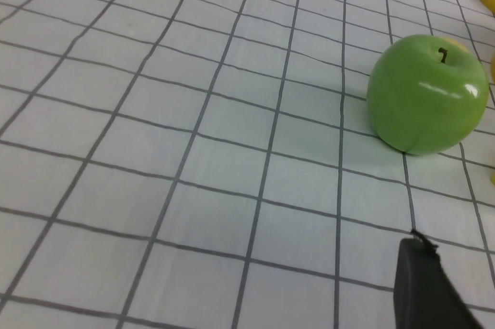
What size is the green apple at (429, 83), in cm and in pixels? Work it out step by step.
Actual size ≈ 8.0 cm
Edges: (408, 152), (444, 39)
Size in the image = sqrt((444 - 408)^2 + (152 - 39)^2) = 119 px
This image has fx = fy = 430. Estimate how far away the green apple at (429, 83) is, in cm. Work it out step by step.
Depth = focal length * actual size / size in the image = 430 * 8.0 / 119 = 28.9 cm
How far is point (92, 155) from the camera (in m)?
0.245
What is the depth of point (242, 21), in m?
0.380
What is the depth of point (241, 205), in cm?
24.9
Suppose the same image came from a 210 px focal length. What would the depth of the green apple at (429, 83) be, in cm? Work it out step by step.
Depth = focal length * actual size / size in the image = 210 * 8.0 / 119 = 14.1 cm
